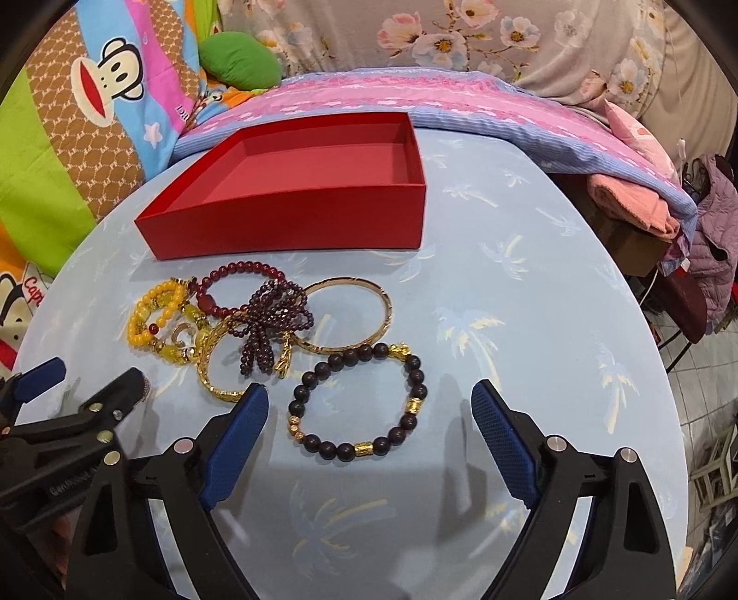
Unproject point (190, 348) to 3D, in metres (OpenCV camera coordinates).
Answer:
(-0.108, 0.023, 0.146)

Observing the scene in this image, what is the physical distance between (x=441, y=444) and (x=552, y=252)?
0.174 metres

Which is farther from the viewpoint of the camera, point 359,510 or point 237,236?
point 237,236

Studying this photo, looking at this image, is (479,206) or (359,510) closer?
(359,510)

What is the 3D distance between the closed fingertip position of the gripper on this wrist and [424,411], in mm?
26

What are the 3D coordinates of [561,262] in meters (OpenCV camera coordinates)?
(0.149, -0.037, 0.186)

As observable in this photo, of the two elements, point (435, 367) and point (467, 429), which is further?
point (435, 367)

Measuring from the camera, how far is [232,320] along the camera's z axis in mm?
156

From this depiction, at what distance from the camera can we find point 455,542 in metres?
0.085

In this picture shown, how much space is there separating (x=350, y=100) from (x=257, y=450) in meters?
0.594

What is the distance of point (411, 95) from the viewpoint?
0.495 metres

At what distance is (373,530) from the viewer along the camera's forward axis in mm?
92

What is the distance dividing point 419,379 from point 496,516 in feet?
0.249

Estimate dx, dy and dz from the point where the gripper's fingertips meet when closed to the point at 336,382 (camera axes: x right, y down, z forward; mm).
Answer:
(-18, -1, 9)

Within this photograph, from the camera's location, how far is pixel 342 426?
12.3 cm

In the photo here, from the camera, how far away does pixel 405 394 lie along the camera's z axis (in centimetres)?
13.2

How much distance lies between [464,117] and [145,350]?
0.510m

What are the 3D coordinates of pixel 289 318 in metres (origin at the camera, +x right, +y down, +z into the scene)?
(-0.044, 0.004, 0.152)

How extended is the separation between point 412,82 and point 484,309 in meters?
0.867

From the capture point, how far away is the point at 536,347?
0.142 m

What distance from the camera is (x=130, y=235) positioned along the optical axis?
0.842 ft

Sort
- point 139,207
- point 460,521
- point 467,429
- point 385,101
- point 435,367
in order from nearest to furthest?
point 460,521 → point 467,429 → point 435,367 → point 139,207 → point 385,101

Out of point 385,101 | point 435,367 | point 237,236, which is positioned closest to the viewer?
point 435,367

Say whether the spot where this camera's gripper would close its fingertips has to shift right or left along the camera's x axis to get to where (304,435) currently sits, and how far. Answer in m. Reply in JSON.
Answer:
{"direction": "left", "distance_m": 0.031}

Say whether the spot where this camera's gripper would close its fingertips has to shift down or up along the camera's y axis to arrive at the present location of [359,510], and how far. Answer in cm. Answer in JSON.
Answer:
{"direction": "down", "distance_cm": 4.7}

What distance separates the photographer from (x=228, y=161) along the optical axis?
30.7 centimetres

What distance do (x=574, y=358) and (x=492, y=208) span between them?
0.153 metres
